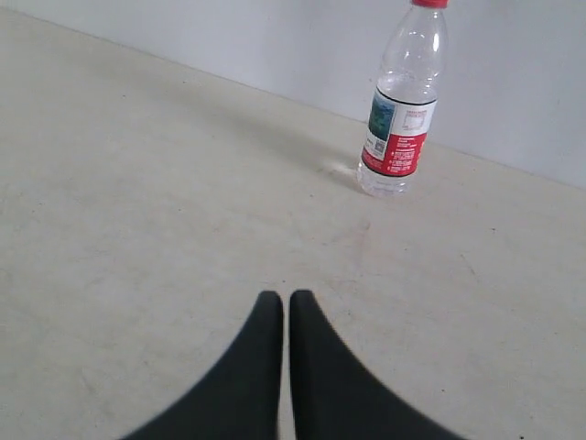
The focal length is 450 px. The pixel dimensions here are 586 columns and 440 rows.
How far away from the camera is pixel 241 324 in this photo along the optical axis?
0.37 m

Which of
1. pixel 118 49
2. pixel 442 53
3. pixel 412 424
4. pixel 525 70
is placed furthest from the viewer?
pixel 118 49

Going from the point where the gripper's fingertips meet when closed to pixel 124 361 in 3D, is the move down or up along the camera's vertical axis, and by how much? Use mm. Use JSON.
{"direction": "down", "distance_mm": 88}

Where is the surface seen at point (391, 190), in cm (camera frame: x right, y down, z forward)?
(11.3, -1.2, 51.0)

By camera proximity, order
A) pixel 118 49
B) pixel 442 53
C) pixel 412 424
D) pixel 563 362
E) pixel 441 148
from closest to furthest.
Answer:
pixel 412 424, pixel 563 362, pixel 442 53, pixel 441 148, pixel 118 49

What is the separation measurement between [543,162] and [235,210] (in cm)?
38.5

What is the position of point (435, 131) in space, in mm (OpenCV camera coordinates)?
(193, -93, 609)

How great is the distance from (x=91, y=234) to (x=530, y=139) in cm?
51.0

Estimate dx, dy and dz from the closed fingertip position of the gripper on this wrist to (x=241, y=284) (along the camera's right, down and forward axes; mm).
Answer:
(-45, 43, 285)

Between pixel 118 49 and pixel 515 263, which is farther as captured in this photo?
pixel 118 49

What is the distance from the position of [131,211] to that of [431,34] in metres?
0.34

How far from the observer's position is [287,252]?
441 millimetres

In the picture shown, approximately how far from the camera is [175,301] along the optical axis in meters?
0.39

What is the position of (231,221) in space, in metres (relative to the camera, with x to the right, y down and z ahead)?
(-0.063, 0.021, 0.469)

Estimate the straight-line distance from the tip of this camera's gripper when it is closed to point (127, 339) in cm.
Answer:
27.8

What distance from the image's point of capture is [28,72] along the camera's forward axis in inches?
27.08

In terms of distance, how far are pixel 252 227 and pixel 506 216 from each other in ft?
0.94

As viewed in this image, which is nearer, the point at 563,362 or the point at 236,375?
the point at 236,375

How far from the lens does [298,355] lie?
9.4 centimetres

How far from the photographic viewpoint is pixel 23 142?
54.7cm

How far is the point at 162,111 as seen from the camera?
0.63 meters

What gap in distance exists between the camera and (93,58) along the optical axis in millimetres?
748

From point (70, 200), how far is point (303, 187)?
25.0cm

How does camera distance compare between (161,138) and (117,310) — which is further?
(161,138)

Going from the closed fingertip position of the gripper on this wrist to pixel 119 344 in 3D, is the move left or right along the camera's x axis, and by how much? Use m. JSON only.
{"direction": "left", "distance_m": 0.132}

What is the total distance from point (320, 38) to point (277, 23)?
0.219ft

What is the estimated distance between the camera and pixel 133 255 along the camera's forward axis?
423 mm
